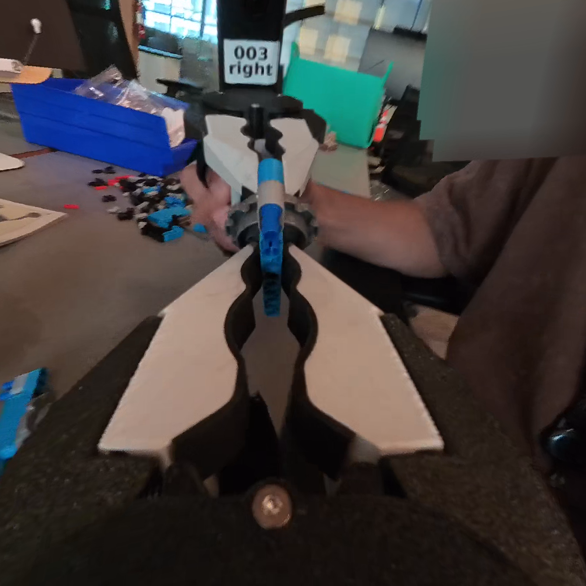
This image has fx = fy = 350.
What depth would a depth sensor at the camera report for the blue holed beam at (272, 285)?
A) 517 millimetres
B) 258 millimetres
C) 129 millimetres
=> C
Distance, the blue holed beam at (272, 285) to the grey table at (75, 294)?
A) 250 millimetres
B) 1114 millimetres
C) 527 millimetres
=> A
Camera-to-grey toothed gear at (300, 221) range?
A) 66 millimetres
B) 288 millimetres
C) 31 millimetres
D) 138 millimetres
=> D
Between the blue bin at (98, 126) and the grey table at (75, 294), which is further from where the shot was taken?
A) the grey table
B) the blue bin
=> B
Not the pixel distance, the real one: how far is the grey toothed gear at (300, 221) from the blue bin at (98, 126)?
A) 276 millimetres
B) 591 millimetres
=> B
